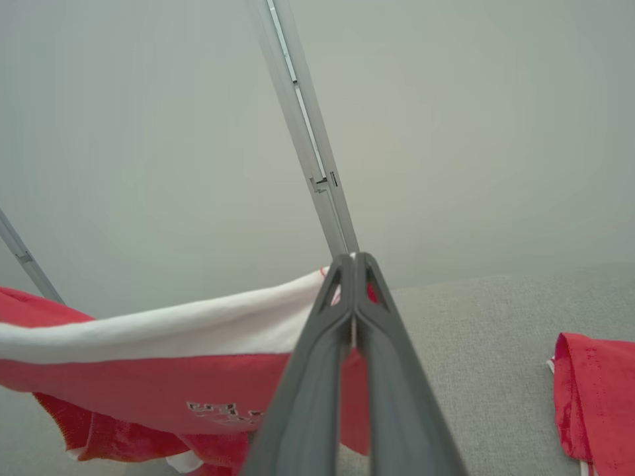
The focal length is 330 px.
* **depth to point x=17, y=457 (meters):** 0.402
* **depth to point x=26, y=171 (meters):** 0.948
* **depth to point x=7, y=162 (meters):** 0.953
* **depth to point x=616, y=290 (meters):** 0.348
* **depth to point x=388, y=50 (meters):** 0.599
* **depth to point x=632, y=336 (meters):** 0.283
